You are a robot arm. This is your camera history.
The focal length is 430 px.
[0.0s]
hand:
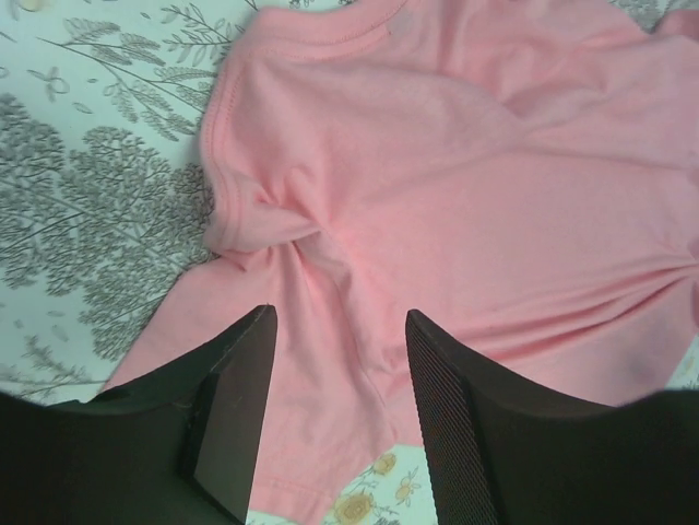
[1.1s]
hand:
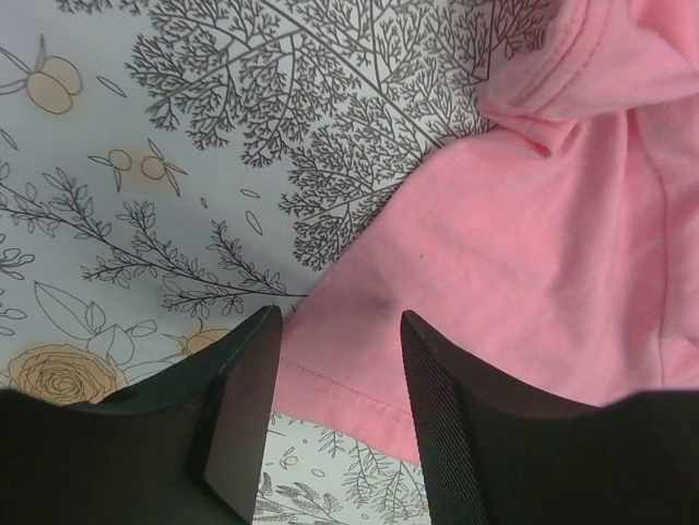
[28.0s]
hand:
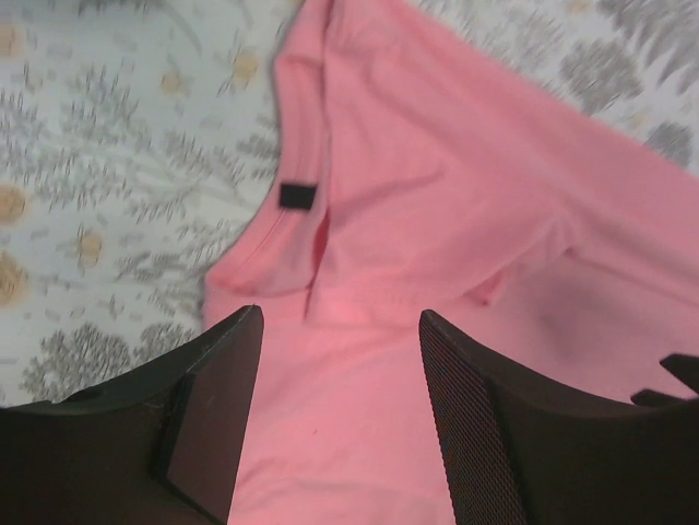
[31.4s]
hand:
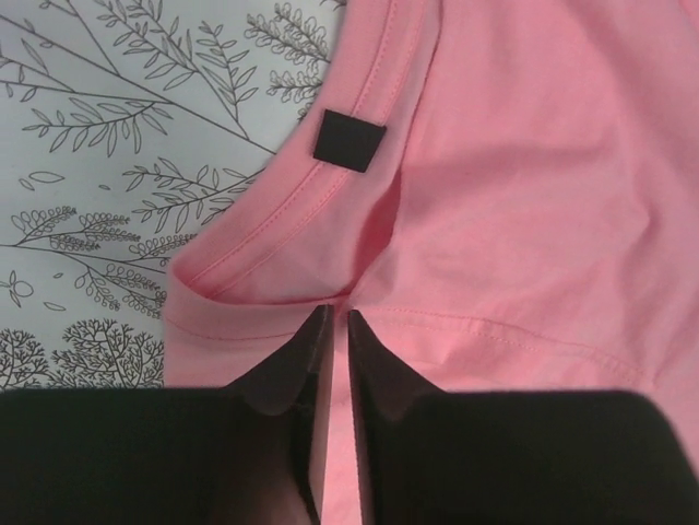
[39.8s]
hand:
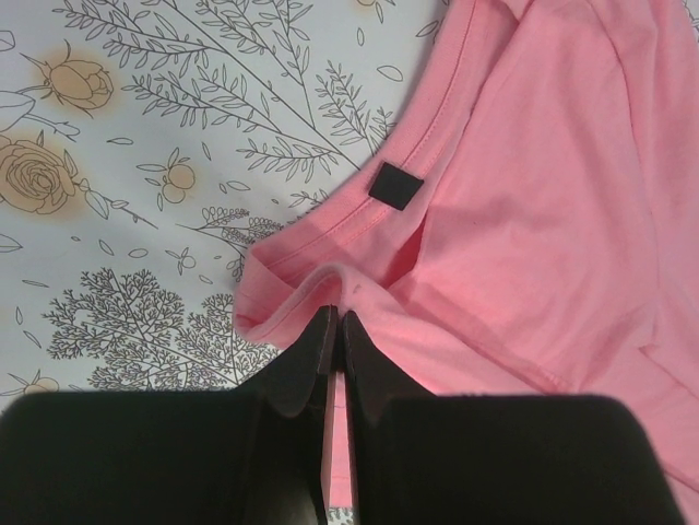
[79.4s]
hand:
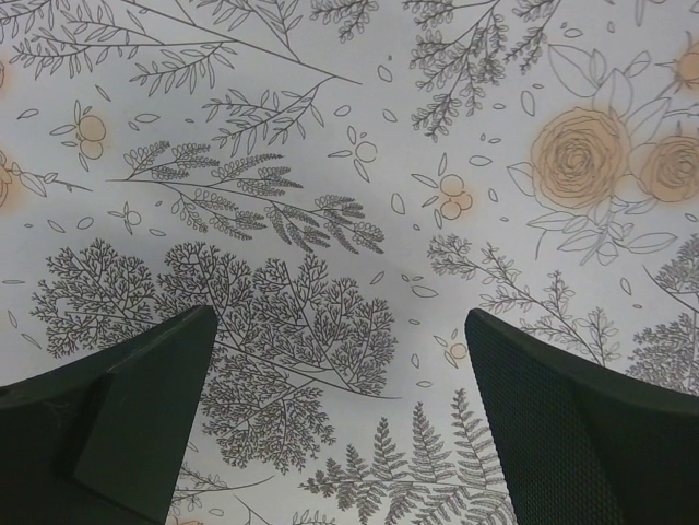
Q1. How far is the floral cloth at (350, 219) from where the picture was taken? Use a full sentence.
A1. The estimated depth of the floral cloth at (350, 219) from the camera is 17.4 centimetres.

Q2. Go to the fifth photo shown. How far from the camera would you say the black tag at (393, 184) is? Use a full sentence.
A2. Looking through the camera, the black tag at (393, 184) is about 18.4 centimetres away.

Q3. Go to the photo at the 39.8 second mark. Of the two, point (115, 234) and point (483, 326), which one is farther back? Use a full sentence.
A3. From the camera's viewpoint, the farther of point (115, 234) and point (483, 326) is point (483, 326).

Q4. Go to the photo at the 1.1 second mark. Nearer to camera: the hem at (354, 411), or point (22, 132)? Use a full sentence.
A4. When the hem at (354, 411) and point (22, 132) are compared by distance to the camera, the closer is point (22, 132).

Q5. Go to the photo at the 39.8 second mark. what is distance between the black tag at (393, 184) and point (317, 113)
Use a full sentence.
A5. The distance from the black tag at (393, 184) to point (317, 113) is 4.3 centimetres.

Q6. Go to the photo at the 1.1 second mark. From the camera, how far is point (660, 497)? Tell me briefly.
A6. The distance between the lens and point (660, 497) is 3.2 centimetres.

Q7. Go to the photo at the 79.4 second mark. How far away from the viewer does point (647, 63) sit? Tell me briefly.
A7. The z-distance from the camera to point (647, 63) is 16.1 centimetres.

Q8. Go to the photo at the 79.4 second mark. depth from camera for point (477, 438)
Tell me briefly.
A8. The camera is separated from point (477, 438) by 19.9 centimetres.

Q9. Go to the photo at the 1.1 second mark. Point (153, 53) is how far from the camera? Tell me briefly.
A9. The depth of point (153, 53) is 10.9 centimetres.

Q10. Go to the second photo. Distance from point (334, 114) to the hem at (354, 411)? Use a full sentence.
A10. A straight line from the hem at (354, 411) to point (334, 114) would be 12.1 centimetres long.

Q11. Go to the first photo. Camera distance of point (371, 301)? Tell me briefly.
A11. Point (371, 301) has a depth from the camera of 26.6 centimetres.

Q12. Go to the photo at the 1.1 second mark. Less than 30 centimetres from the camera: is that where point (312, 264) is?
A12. yep

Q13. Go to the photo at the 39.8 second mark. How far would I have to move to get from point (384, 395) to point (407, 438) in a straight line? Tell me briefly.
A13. The straight-line distance between point (384, 395) and point (407, 438) is 4.6 centimetres.

